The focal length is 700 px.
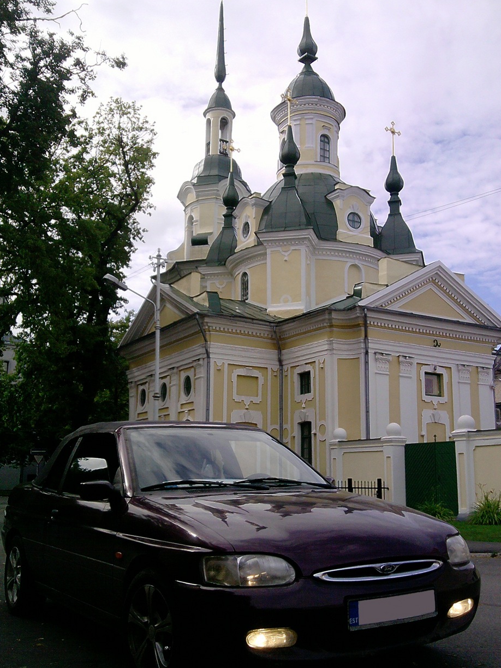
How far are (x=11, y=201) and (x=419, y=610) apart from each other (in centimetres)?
1860

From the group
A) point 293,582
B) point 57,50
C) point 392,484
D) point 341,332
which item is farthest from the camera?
point 341,332

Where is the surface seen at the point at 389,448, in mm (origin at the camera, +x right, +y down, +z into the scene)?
(4277, 3523, 21377)

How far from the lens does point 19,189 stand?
64.8 ft

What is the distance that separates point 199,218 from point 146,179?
15793 millimetres

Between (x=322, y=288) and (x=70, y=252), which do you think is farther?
(x=322, y=288)

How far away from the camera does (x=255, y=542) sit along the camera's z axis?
12.0ft

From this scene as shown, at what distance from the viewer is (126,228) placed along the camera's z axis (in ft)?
99.9

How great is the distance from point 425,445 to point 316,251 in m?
14.3

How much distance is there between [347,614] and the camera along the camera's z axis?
354 cm

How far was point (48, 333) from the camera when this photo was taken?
22.3 m

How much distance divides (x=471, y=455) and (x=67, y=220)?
1450 centimetres

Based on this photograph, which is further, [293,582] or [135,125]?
[135,125]

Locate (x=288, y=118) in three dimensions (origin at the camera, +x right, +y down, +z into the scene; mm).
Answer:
(2063, -11709, 37939)

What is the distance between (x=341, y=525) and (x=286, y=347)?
2569cm

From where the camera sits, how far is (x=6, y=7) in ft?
51.7

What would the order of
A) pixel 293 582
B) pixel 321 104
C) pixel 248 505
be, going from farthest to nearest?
pixel 321 104 → pixel 248 505 → pixel 293 582

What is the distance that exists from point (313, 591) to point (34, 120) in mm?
15730

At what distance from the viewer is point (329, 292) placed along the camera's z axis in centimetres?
3245

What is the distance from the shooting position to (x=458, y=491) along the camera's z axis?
19.1 meters

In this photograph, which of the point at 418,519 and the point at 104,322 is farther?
the point at 104,322

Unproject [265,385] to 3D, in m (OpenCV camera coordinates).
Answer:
(0.64, 2.18, 29.51)

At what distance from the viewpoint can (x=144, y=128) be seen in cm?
3107
